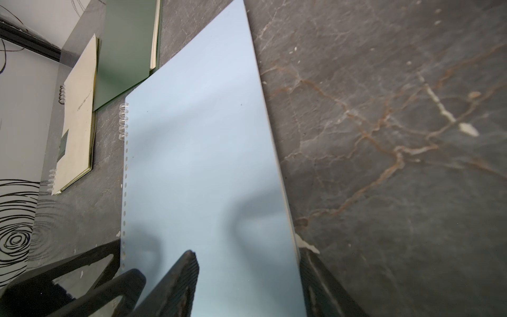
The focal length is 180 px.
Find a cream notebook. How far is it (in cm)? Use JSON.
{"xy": [78, 133], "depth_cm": 32.8}
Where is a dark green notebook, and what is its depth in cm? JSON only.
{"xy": [127, 36], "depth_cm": 27.4}
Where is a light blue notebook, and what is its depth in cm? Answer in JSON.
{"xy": [205, 200], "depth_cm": 13.6}
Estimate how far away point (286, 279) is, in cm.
9.9
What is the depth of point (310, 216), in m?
0.10
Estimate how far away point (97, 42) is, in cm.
35.1
